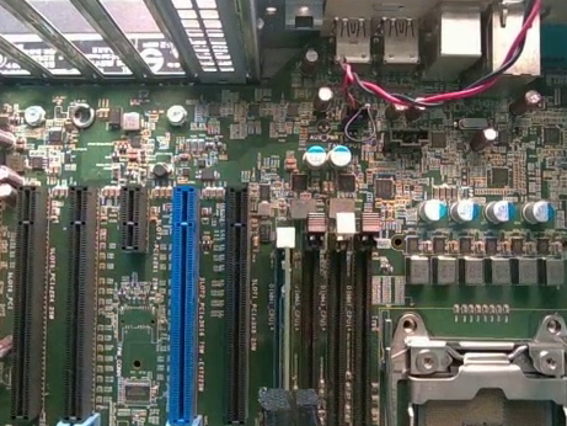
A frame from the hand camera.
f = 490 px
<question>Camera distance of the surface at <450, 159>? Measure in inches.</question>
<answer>7.8in</answer>
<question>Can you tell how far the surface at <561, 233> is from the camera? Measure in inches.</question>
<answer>7.7in</answer>
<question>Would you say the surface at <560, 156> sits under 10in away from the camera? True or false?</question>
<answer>true</answer>
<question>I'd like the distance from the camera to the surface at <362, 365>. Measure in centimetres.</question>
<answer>19.0cm</answer>
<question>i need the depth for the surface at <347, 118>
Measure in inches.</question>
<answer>7.4in</answer>
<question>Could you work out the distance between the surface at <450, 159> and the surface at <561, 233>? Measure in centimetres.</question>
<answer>5.3cm</answer>
